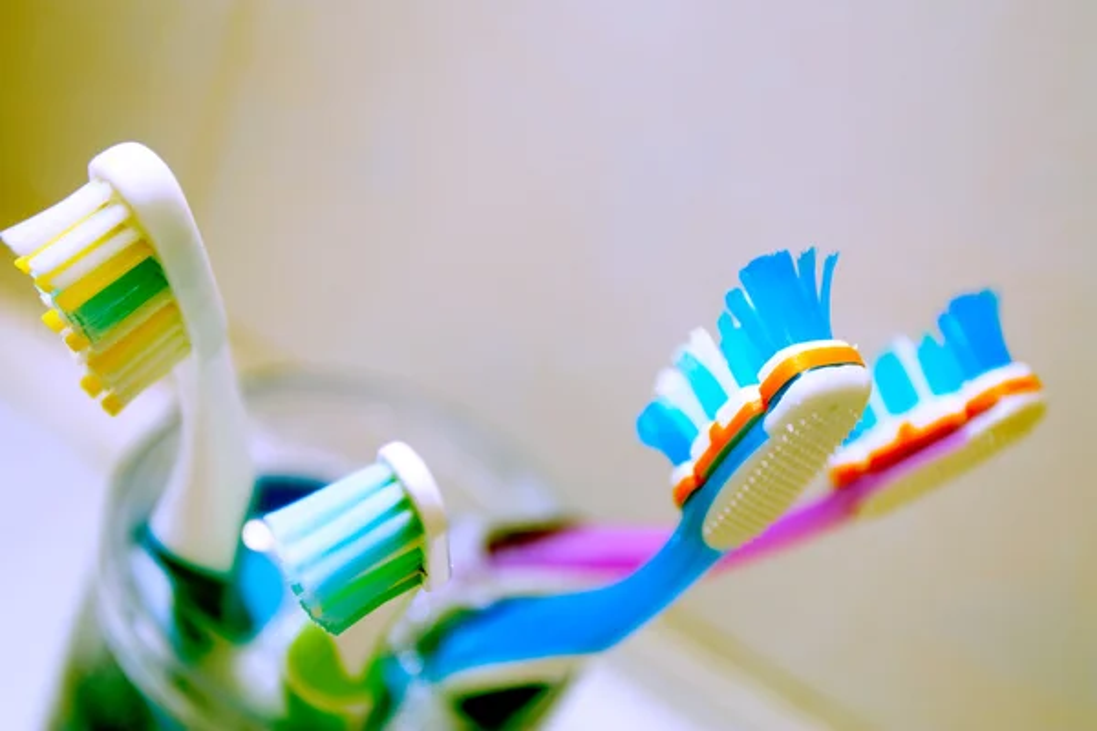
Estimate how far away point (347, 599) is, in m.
0.228
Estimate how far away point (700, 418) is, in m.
0.233
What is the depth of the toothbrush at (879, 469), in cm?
25.5
